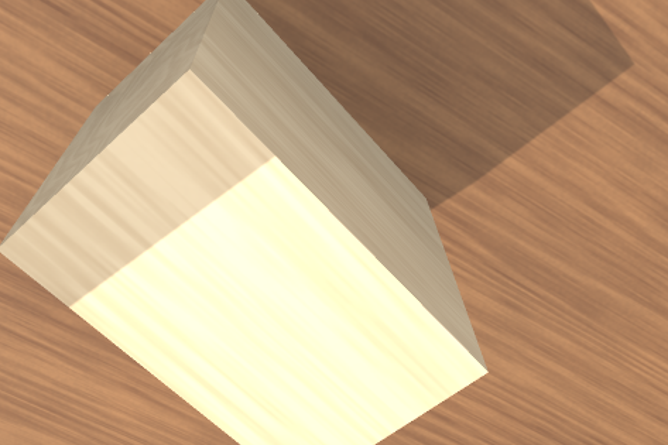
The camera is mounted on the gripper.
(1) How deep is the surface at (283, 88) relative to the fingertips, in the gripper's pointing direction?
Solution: 21 mm
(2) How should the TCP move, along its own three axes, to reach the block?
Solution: Left: 3 mm; up: 25 mm; back: 1 mm
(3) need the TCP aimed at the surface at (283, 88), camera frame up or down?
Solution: Up
